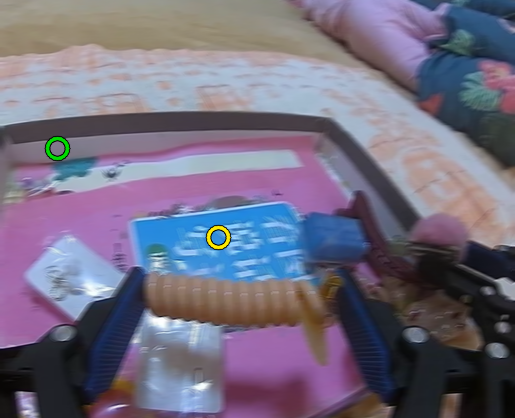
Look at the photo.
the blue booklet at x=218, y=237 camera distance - 7.8 in.
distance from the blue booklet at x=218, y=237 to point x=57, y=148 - 5.6 in.
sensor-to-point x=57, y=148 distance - 7.8 in.
